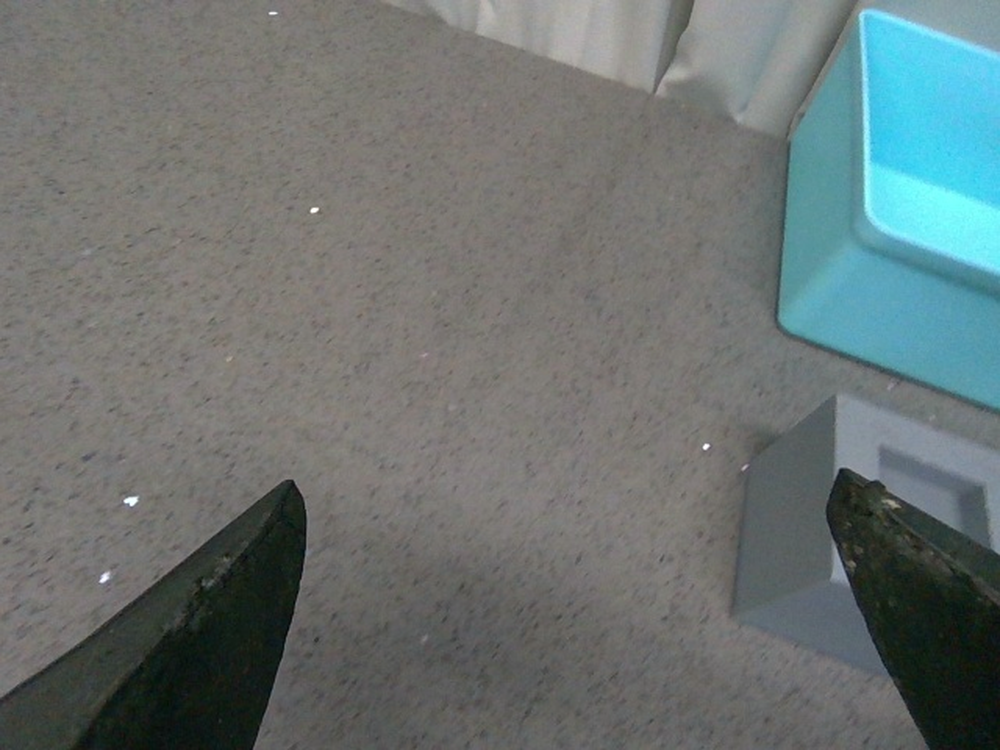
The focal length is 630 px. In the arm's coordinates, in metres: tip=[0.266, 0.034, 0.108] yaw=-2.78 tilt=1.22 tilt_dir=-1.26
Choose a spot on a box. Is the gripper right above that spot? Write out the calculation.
Box: at (891, 257)
Where the gripper would land: (437, 738)
Offset right in the picture ~ 0.213 m
Offset up in the picture ~ 0.213 m
Picture right, in the arm's axes = (cos(yaw), sin(yaw)) = (cos(-2.78), sin(-2.78)) = (-0.935, -0.354)
Picture up, in the arm's axes = (-sin(yaw), cos(yaw)) = (0.354, -0.935)
Move = offset right * picture right + offset up * picture up = 0.213 * (-0.935, -0.354) + 0.213 * (0.354, -0.935) = (-0.124, -0.275) m
Target = tip + move = (0.266, 0.034) + (-0.124, -0.275) = (0.142, -0.241) m
Length of the move = sqrt((-0.124)**2 + (-0.275)**2) = 0.302 m
Lined up (within 0.02 m)? 0.302 >= 0.02, so no
